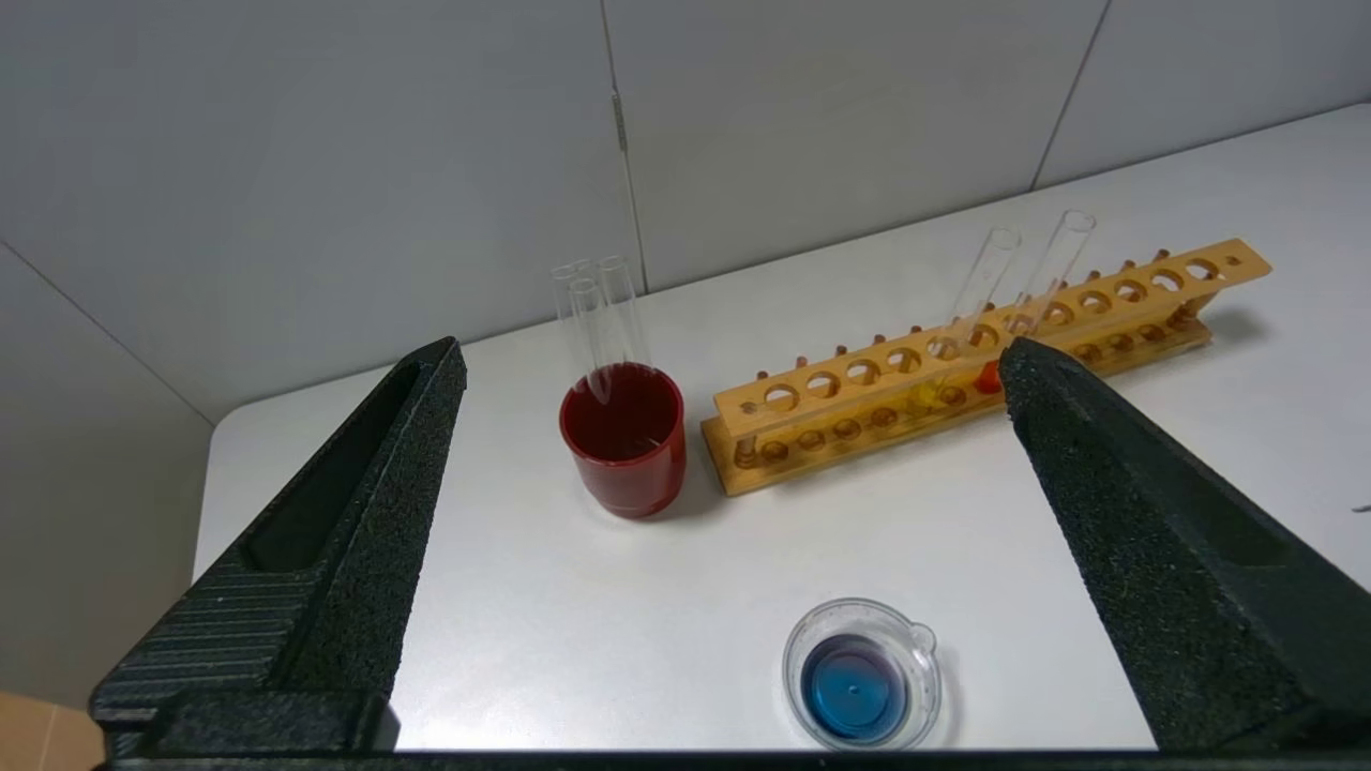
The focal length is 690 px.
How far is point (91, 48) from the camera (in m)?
0.382
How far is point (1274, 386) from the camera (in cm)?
53.0
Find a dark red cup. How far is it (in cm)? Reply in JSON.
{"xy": [626, 432], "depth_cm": 51.9}
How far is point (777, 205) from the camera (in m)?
0.606
